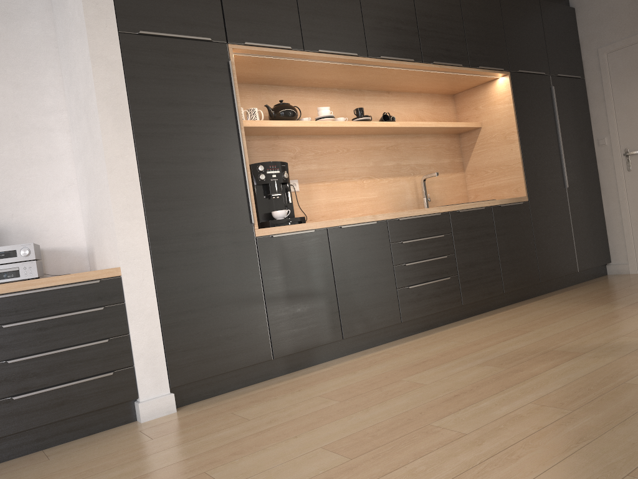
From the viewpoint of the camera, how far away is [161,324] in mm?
2739

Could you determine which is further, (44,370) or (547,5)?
(547,5)

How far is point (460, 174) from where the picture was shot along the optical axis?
16.5 feet

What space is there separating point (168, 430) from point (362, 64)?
260 centimetres

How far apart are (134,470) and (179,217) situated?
1.25m

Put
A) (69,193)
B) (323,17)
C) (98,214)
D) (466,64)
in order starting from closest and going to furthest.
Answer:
(98,214) → (69,193) → (323,17) → (466,64)

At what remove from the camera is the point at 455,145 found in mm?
5043

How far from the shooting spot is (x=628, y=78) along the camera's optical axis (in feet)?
16.4

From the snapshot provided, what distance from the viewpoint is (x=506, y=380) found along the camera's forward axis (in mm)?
2474

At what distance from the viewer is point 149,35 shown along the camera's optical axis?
283cm

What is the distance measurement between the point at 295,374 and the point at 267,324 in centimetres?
34

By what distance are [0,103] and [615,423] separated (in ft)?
10.5

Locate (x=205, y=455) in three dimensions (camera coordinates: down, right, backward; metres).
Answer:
(0.81, -0.43, -2.08)

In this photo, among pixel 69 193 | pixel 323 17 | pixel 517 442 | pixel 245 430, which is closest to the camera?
pixel 517 442

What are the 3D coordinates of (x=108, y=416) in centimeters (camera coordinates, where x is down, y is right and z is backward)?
(84, -99, -260)

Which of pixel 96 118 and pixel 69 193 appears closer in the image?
pixel 96 118

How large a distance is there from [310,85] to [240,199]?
1438mm

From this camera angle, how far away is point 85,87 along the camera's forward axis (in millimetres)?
2767

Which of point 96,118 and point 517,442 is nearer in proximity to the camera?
point 517,442

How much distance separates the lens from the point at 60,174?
10.1ft

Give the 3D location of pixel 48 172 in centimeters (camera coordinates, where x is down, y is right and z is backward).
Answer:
(-37, -149, -305)

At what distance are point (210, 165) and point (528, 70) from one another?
3.18 m

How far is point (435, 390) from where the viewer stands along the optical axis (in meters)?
2.47
